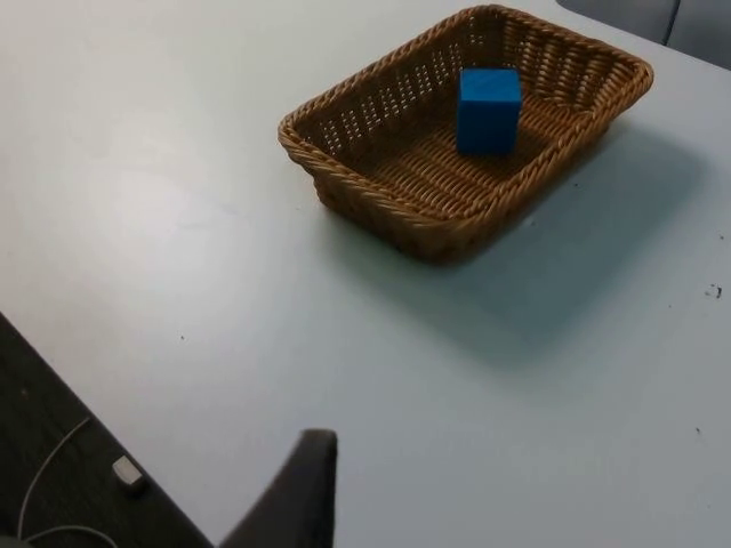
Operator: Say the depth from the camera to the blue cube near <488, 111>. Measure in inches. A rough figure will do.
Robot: 23 in
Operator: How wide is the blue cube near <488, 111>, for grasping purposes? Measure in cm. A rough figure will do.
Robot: 5 cm
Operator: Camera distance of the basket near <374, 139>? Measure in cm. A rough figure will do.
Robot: 64 cm
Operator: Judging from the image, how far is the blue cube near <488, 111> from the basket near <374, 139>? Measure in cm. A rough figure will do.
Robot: 11 cm
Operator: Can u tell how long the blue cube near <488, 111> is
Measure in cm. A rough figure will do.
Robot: 7 cm
